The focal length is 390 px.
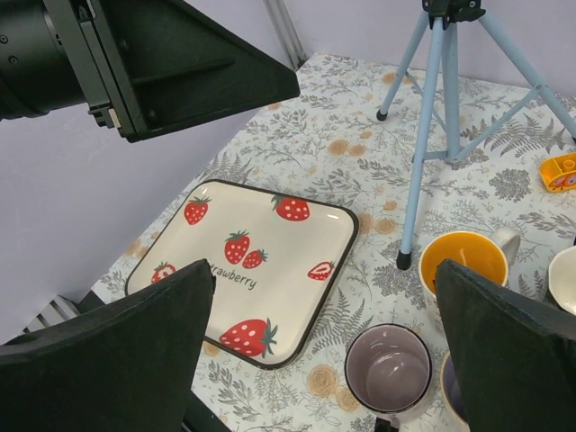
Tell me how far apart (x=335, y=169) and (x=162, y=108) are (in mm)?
521

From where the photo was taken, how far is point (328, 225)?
613mm

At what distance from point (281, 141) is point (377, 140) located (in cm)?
19.7

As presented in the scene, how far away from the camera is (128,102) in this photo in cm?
17.0

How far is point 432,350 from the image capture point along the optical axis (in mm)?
454

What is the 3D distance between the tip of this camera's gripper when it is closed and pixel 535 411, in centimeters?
8.6

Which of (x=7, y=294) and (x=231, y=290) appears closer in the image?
(x=231, y=290)

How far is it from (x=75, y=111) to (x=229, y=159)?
0.899ft

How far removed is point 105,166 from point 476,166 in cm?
64.1

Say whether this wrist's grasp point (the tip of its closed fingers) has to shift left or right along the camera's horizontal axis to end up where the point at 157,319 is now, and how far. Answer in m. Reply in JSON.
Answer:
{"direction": "left", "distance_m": 0.047}

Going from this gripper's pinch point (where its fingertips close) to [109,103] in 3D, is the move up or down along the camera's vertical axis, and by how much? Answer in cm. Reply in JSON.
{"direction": "up", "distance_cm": 7.0}

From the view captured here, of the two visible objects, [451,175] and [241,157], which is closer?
[451,175]

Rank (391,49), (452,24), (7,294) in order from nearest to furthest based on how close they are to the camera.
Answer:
1. (452,24)
2. (7,294)
3. (391,49)

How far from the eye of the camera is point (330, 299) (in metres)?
0.544

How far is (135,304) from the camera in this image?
102 millimetres

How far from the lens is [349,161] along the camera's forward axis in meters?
0.685

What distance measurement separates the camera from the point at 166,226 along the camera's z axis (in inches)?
29.33

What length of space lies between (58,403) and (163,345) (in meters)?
0.040

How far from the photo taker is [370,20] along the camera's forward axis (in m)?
0.757

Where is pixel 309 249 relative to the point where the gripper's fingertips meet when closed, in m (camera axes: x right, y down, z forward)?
(0.020, 0.032, 0.452)

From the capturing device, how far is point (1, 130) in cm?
60.8

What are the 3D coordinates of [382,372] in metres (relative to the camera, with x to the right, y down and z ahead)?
(0.115, 0.188, 0.456)

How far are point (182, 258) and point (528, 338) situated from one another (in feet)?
2.150

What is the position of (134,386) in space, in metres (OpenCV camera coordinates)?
(-0.035, 0.039, 0.092)

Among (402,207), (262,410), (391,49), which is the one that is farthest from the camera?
(391,49)

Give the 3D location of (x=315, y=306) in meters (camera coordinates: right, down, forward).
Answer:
(0.039, 0.126, 0.540)

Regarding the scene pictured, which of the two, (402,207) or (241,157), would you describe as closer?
(402,207)
